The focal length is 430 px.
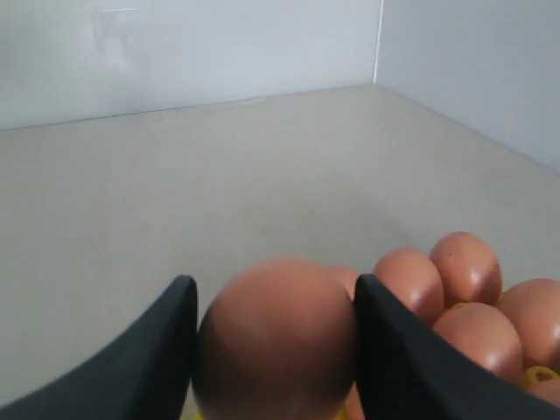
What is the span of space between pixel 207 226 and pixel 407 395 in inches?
13.73

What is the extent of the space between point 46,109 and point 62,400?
68.5cm

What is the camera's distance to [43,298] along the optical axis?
13.14 inches

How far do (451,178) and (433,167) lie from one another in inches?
1.19

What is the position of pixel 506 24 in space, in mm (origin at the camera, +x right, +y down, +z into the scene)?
(274, -200, 524)

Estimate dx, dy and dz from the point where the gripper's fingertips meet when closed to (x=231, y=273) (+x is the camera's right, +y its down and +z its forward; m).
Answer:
(-0.038, 0.035, 0.232)

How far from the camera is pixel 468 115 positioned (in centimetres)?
61.1

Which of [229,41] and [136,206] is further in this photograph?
[229,41]

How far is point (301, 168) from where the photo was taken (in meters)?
0.517

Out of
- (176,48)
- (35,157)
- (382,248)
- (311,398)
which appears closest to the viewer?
(311,398)

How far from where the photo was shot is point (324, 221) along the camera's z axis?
0.414 meters

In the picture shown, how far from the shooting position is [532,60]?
0.500 metres

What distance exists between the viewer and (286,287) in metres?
0.100

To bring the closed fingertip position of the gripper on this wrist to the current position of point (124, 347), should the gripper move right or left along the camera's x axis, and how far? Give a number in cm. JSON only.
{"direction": "left", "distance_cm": 2.8}

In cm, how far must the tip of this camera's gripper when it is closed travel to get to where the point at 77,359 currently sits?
22.2

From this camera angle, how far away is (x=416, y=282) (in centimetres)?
23.4

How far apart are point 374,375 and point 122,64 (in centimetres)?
65.7

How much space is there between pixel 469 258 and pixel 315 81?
57.7 centimetres

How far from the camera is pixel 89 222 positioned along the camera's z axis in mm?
425

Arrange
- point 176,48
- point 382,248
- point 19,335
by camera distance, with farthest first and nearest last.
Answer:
point 176,48 → point 382,248 → point 19,335

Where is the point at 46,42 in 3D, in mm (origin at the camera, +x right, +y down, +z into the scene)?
(-325, -209, 610)

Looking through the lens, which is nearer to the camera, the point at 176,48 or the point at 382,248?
the point at 382,248

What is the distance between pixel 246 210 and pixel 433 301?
0.778 feet

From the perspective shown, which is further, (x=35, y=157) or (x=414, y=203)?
(x=35, y=157)

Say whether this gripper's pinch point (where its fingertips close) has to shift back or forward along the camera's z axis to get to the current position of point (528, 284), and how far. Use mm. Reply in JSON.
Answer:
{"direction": "forward", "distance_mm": 108}

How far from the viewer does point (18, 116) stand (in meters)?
0.644

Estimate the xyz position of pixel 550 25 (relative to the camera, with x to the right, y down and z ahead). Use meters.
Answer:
(0.294, -0.179, 0.470)
